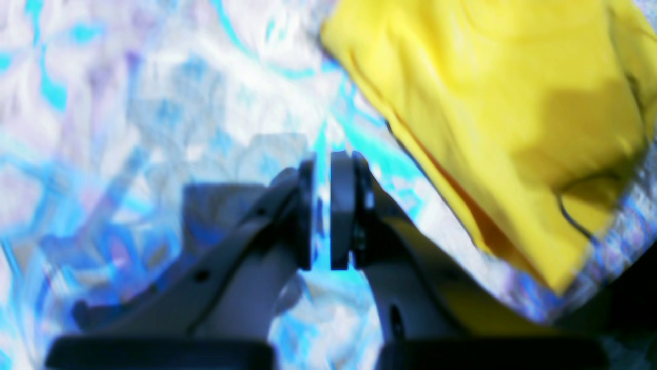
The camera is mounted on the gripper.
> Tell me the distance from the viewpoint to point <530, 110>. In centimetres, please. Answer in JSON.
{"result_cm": 21.2}
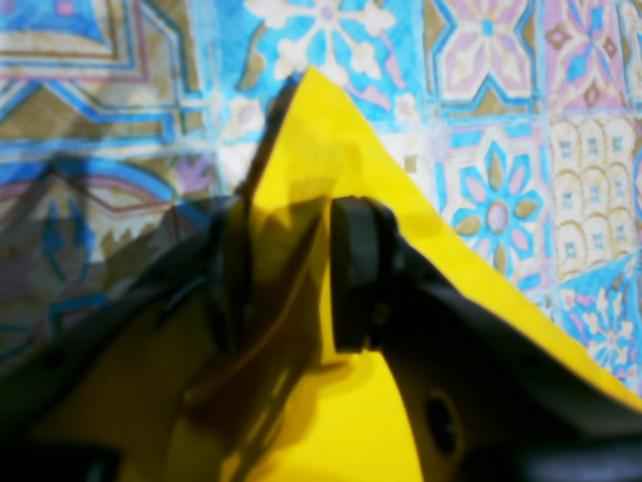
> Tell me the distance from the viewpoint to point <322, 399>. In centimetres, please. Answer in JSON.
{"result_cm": 12.8}
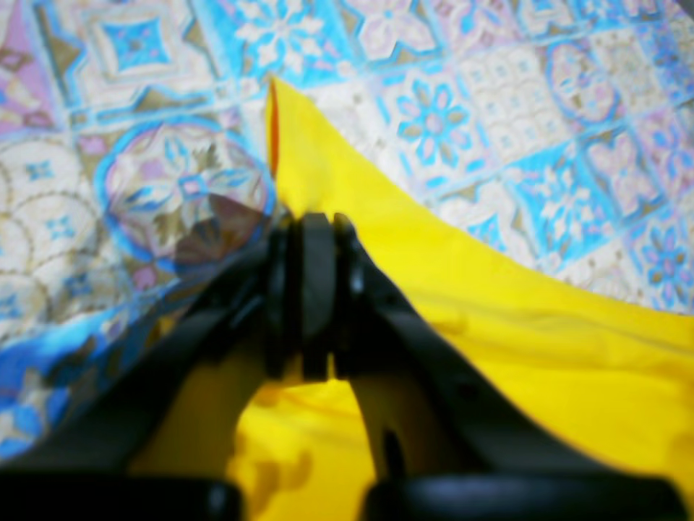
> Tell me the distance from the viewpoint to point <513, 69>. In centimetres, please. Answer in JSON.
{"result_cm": 34.0}
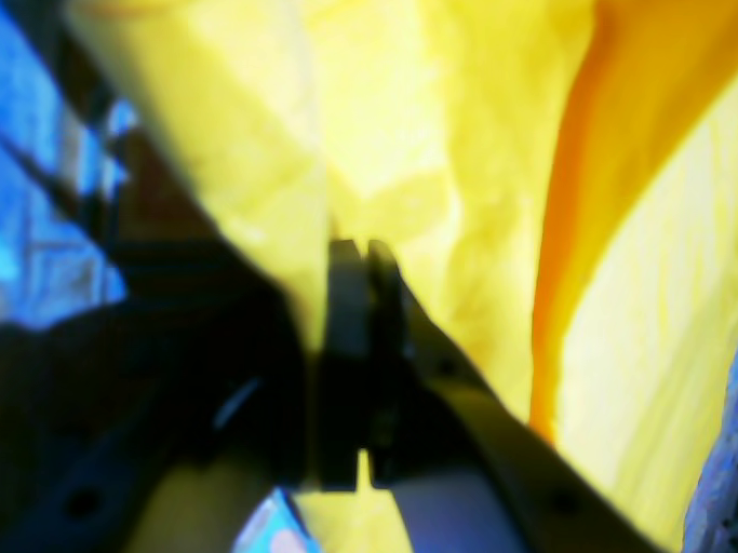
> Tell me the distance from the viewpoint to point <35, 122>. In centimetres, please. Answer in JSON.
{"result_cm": 8.2}
